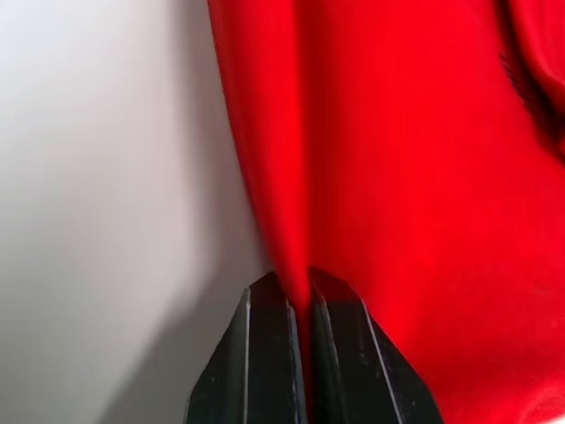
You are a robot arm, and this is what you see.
How far are the spot at pixel (145, 150) and the spot at pixel (557, 382) from each other? [inches] -> Around 4.2 inches.
the spot at pixel (551, 125) or the spot at pixel (337, 174) nearer to camera -> The spot at pixel (337, 174) is in front.
What's the spatial distance between the spot at pixel (176, 229) and the spot at pixel (337, 174)? [inches] -> ~1.4 inches
how about the spot at pixel (145, 150), is it farther than 5.4 inches from the camera -> No.
